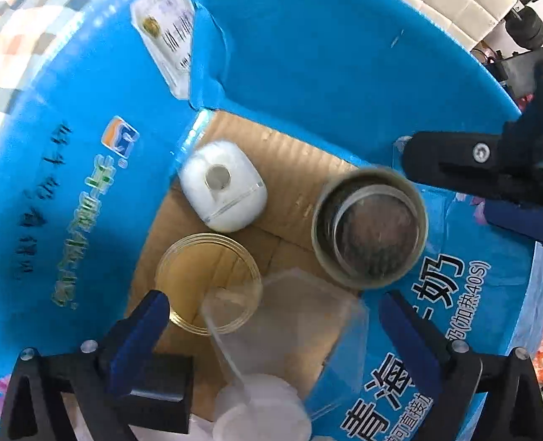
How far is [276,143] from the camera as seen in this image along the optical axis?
0.176 m

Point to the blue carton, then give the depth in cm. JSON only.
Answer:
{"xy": [313, 57], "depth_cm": 12.8}

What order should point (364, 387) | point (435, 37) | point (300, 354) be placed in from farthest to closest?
point (300, 354)
point (364, 387)
point (435, 37)

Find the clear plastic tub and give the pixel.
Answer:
(292, 333)

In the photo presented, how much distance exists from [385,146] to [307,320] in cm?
13.8

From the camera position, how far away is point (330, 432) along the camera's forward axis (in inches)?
5.62

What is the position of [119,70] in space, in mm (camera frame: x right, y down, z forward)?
(-70, -69, 89)

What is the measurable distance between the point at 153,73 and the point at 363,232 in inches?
5.42

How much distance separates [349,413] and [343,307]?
8.4 cm

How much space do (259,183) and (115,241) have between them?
95 mm

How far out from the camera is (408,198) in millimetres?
124

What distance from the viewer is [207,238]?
0.143 metres

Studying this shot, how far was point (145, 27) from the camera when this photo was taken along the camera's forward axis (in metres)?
0.087

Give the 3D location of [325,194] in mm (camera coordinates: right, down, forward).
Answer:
(28, -13, 130)

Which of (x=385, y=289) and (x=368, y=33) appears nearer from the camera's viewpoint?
(x=368, y=33)

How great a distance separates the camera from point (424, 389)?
63 millimetres

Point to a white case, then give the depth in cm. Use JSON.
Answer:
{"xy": [225, 187], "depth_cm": 14.7}

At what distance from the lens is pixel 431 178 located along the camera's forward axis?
7.3 cm

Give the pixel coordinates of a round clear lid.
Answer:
(196, 270)

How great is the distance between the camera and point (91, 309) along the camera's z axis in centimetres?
12.4
